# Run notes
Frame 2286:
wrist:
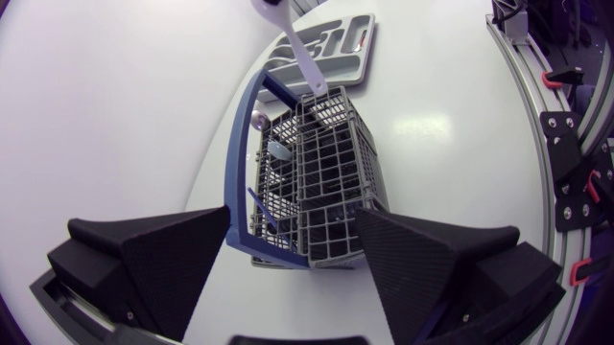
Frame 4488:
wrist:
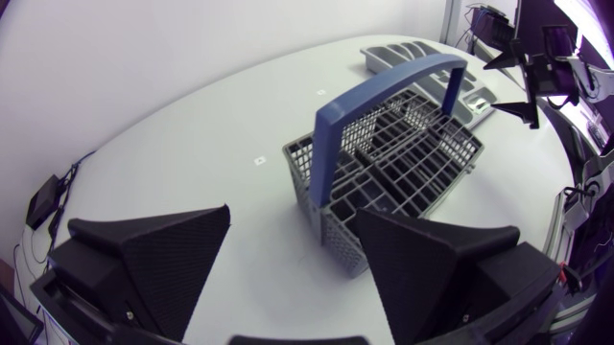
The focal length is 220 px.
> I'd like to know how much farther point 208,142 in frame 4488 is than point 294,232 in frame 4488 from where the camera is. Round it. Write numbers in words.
Fourteen centimetres
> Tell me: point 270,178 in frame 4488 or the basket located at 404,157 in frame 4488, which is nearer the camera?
The basket located at 404,157 in frame 4488
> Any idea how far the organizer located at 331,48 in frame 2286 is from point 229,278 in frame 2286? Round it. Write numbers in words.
Sixty-one centimetres
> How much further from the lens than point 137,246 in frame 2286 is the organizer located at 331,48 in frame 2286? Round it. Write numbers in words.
Forty-eight centimetres
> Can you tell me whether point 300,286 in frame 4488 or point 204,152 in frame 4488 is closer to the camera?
Point 300,286 in frame 4488
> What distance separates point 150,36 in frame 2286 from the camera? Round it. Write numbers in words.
Fifty-five centimetres
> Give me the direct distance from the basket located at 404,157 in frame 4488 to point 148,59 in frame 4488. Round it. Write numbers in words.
Sixty-four centimetres
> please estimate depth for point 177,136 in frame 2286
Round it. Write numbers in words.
Sixty-six centimetres
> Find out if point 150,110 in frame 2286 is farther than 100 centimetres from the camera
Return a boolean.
False
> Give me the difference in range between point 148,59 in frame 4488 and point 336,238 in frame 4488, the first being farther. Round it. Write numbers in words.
Twenty-five centimetres
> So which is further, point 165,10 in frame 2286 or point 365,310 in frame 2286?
Point 165,10 in frame 2286
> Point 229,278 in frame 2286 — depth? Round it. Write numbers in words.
Forty centimetres
